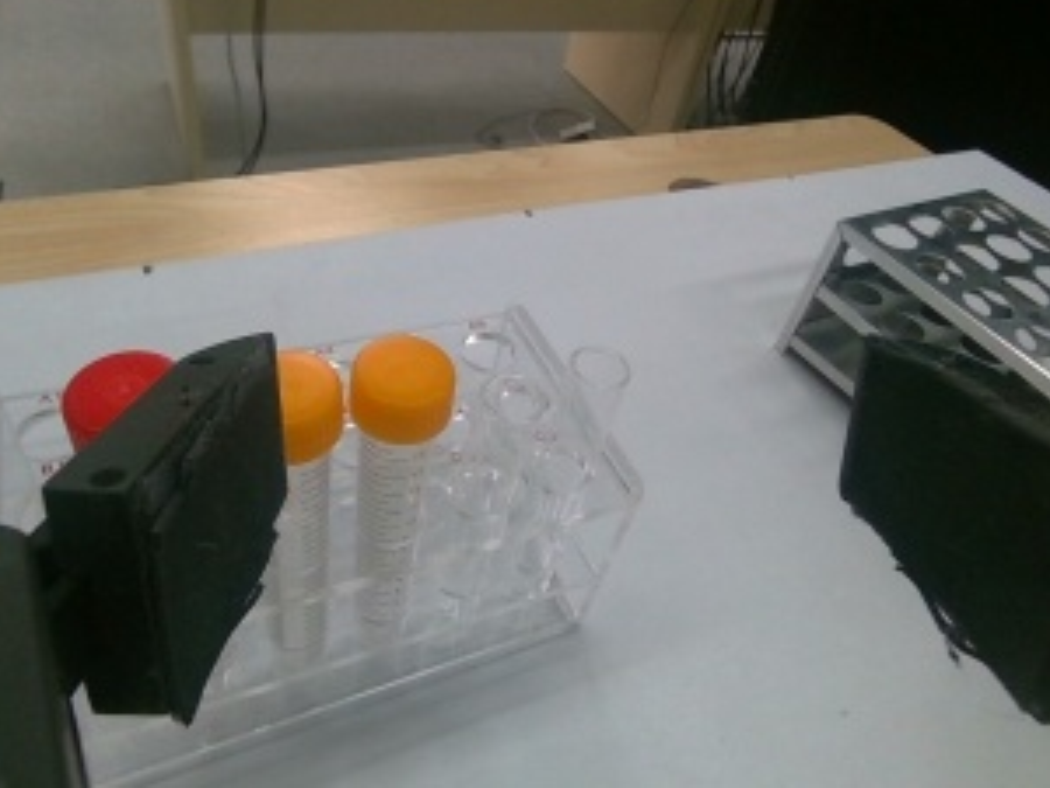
The real-world width of the orange cap seen at x=400, y=401 is close to 2.0 cm.
Given the red cap seen at x=113, y=379 and the orange cap seen at x=400, y=401, the farther one from the lens is the orange cap.
